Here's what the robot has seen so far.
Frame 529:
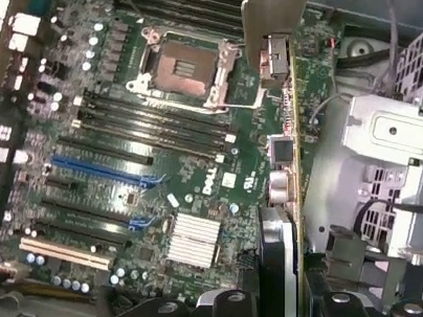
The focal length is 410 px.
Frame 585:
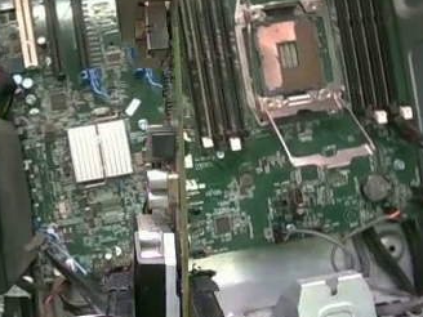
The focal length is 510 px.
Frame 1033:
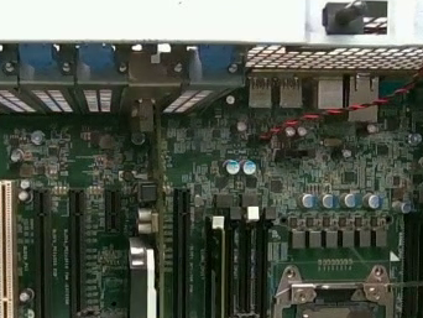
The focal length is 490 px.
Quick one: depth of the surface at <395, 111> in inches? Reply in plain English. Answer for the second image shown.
It's 16.0 inches away.
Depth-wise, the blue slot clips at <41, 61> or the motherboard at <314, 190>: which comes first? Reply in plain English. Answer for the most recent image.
The nearer one is the blue slot clips.
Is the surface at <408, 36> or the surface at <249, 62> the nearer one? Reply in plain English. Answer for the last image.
The surface at <408, 36>, by the look of it.
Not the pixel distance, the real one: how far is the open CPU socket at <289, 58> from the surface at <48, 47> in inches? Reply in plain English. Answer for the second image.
Somewhere around 7.4 inches.
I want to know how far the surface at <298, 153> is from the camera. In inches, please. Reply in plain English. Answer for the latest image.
Maybe 11.5 inches.
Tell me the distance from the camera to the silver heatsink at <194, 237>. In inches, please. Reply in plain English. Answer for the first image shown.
That's 15.5 inches.
